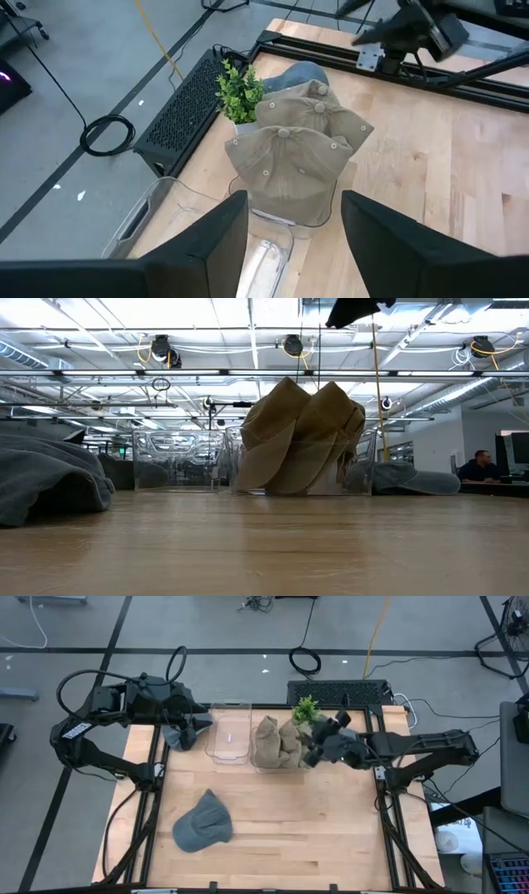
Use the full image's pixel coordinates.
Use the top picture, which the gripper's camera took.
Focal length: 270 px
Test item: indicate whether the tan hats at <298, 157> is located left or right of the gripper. Right, I think.
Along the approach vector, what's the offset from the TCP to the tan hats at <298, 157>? 27.9 centimeters in the pointing direction.
